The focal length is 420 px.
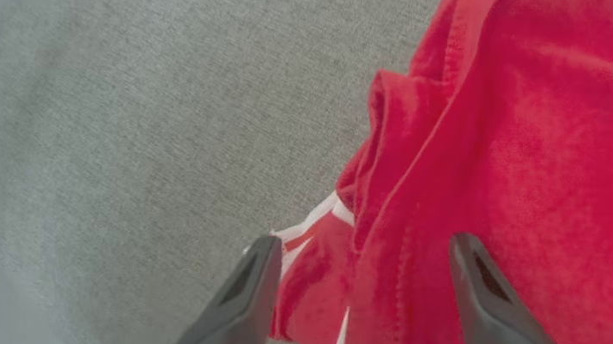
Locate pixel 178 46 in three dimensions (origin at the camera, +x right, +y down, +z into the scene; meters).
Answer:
(-0.057, -0.056, 0.214)

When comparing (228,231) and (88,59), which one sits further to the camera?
(88,59)

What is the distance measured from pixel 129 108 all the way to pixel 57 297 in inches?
3.55

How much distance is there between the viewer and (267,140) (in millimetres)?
178

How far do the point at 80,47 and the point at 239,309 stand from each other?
8.04 inches

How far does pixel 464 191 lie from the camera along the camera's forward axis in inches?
4.61

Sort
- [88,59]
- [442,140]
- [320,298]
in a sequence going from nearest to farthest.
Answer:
[442,140] → [320,298] → [88,59]

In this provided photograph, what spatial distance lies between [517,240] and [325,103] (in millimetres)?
95

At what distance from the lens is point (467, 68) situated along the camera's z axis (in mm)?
118

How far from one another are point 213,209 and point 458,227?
0.10 meters

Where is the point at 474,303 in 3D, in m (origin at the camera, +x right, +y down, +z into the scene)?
(0.034, 0.027, 0.081)

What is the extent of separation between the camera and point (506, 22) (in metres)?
0.12

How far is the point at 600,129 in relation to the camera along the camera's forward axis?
4.20 inches

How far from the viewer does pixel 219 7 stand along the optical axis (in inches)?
8.43

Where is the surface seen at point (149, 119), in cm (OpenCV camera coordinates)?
(-6.8, -2.2, 20.5)

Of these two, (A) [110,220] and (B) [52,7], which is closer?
(A) [110,220]

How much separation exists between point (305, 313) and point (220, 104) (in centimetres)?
9.9

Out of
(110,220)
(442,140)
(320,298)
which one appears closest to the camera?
(442,140)

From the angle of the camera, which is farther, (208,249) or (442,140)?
(208,249)

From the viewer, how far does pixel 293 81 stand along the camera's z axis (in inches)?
7.23

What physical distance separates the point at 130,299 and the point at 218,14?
13.2 centimetres

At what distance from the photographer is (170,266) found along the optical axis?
178mm

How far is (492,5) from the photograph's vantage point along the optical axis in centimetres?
12.0
